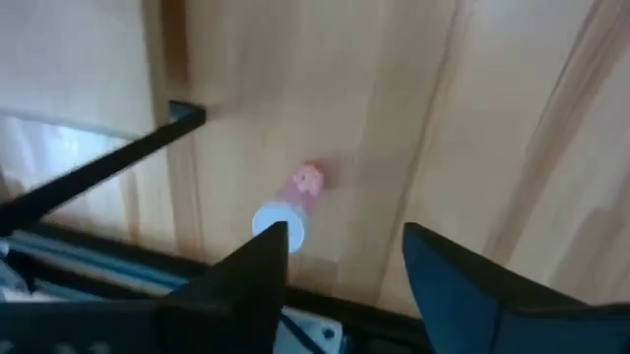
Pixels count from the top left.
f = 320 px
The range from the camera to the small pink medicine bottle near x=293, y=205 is 15.6cm.
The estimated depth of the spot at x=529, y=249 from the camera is 19.7cm.
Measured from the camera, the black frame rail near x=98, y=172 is 12.6cm away.
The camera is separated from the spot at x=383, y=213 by 20.8cm.
